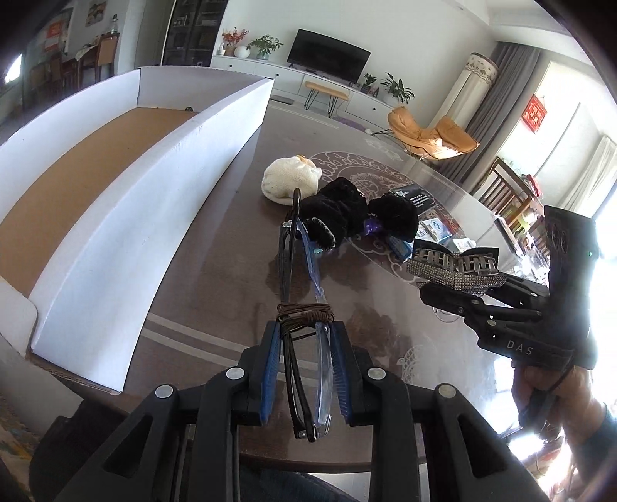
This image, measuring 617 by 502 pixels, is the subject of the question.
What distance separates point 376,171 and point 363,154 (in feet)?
0.226

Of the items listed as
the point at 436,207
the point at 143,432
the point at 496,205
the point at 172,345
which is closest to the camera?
the point at 143,432

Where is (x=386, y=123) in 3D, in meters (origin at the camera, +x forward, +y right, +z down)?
(2.374, 1.035, -1.769)

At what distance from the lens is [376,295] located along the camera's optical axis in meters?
0.240

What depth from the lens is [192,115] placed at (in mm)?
352

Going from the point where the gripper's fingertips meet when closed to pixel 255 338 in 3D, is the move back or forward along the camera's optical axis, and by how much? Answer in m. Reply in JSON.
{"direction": "forward", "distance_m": 0.045}

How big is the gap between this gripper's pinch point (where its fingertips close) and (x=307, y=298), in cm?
8.1

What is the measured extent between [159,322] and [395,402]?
167mm

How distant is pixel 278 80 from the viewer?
2118 mm

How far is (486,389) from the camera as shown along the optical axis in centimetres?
21.0

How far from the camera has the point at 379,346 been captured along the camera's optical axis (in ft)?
0.671

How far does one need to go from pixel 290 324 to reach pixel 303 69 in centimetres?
311.2

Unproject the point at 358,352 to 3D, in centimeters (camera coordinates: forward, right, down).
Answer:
(9.1, 2.3, 3.4)

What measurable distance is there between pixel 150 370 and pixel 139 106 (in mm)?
528

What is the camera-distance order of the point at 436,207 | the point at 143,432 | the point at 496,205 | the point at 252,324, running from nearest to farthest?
the point at 143,432 < the point at 252,324 < the point at 436,207 < the point at 496,205

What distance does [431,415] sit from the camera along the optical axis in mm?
61

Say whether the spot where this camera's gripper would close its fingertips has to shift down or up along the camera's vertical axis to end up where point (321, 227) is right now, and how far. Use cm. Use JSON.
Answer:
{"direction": "up", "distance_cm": 6.8}

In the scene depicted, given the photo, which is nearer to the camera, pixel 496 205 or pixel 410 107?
pixel 496 205

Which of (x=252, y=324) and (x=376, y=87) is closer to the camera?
(x=252, y=324)

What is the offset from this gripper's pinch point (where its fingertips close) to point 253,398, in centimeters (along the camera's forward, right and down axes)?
(-6.2, -1.5, 0.7)

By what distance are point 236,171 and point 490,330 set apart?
1.058 feet

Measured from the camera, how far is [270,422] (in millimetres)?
142

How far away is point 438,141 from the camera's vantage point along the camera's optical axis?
1514 millimetres

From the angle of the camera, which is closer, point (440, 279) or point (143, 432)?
point (143, 432)

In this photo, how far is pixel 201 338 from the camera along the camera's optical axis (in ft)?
0.529

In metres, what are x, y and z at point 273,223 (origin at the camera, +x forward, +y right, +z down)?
(0.254, -0.030, -0.049)

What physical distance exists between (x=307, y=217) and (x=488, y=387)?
31.5 cm
